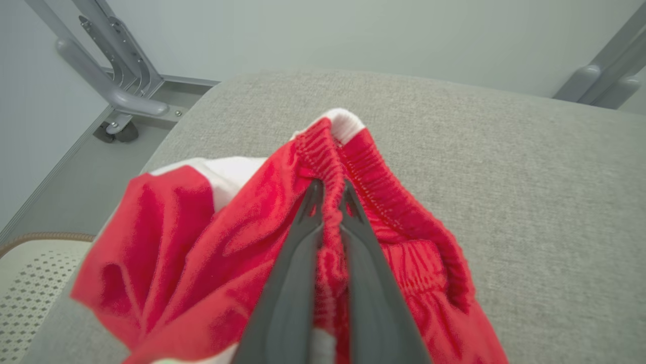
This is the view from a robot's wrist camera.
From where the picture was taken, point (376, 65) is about 20 in away.
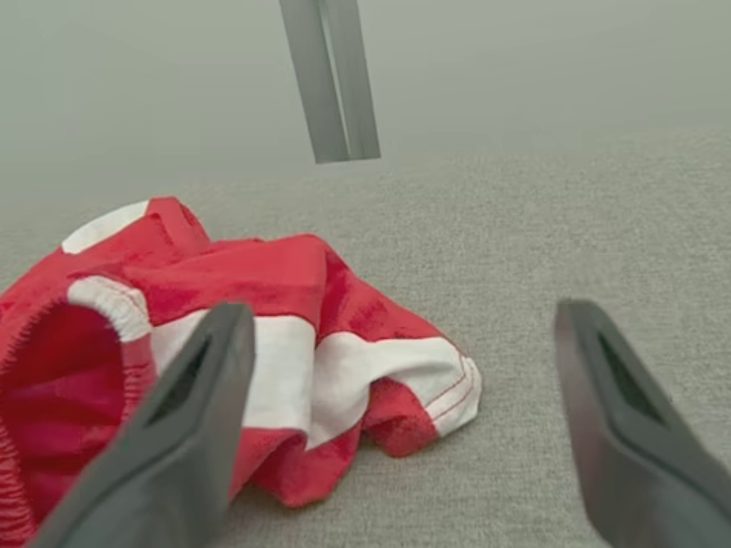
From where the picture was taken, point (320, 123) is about 32 in away.
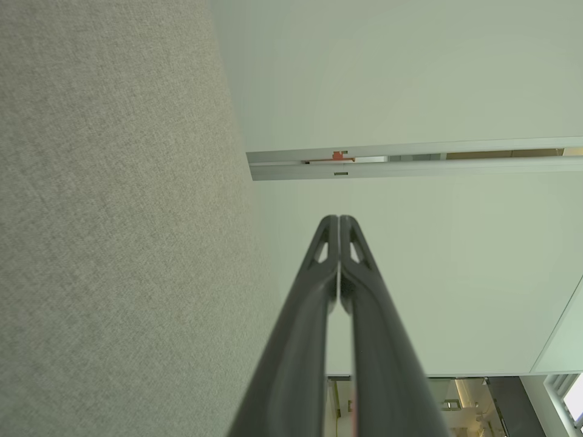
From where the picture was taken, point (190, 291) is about 11 in away.
